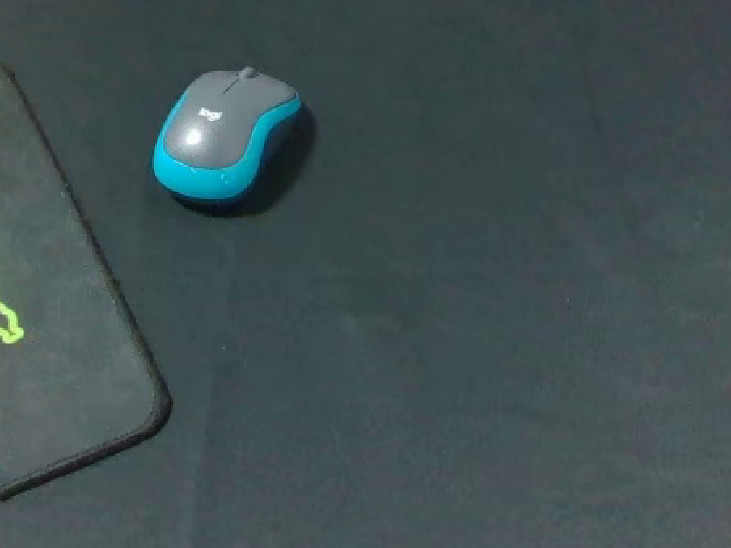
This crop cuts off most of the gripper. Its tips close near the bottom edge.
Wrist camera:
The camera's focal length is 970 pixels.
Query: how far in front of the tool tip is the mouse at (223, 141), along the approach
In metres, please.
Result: Approximately 0.374 m.
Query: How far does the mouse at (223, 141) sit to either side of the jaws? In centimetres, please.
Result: From here, 5.2 cm to the left.
